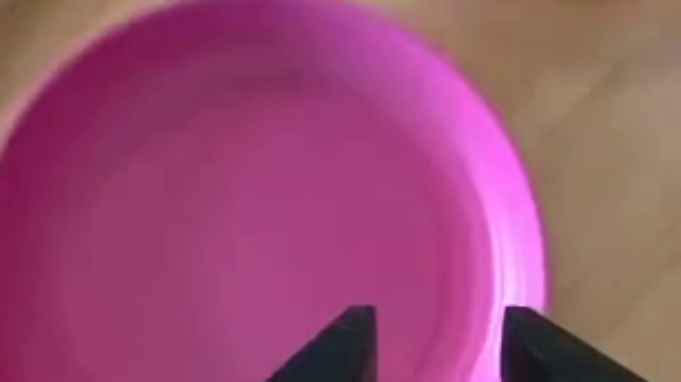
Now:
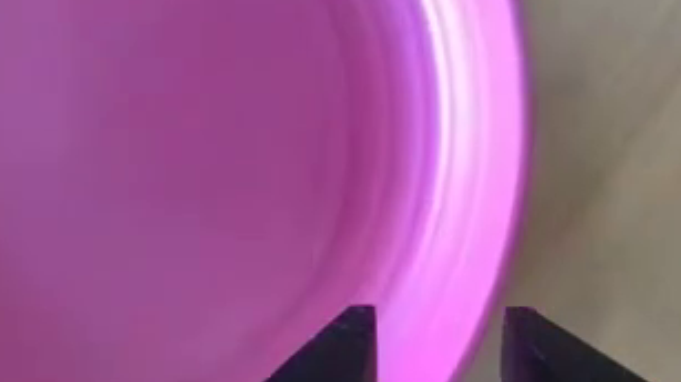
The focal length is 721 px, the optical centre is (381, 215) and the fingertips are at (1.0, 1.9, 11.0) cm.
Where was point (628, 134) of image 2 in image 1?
[625, 309]
